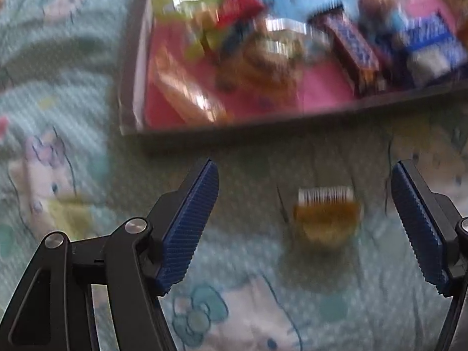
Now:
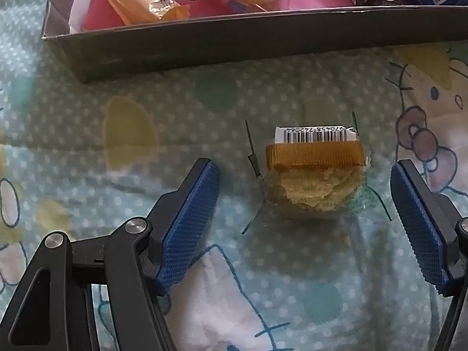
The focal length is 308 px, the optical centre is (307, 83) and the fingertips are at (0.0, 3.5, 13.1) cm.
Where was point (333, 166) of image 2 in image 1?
[338, 213]
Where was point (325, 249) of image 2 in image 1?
[334, 272]
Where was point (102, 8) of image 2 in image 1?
[160, 103]
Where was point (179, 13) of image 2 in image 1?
[227, 116]
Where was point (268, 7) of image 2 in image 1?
[288, 102]
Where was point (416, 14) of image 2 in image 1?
[398, 104]
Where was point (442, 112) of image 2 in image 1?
[422, 170]
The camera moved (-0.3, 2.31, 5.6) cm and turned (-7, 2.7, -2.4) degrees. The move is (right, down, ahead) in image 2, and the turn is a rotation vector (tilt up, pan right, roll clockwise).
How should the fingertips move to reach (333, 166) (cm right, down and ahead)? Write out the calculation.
Same point in image 1: (338, 213)
Lens distortion: too large to triangulate
Estimated depth ~ 10.8 cm
Right of the camera = (x - centre x) * depth / focal length = (333 - 307) * 10.8 / 308 = 0.9 cm
Down from the camera = (y - centre y) * depth / focal length = (166 - 83) * 10.8 / 308 = 2.9 cm
From the fingertips = (right, down, depth) - fingertips = (0.9, 2.9, 10.8) - (0.0, 3.5, 13.1) = (0.9, -0.6, -2.3) cm
Between the fingers? maybe
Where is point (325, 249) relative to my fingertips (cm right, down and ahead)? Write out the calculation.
Same point in image 1: (334, 272)
Lens distortion: too large to triangulate
Estimated depth ~ 11.2 cm
Right of the camera ~ 0.7 cm
Down from the camera ~ 6.7 cm
From the fingertips = (right, down, depth) - fingertips = (0.7, 6.7, 11.2) - (0.0, 3.5, 13.1) = (0.7, 3.2, -1.9) cm
Between the fingers? no
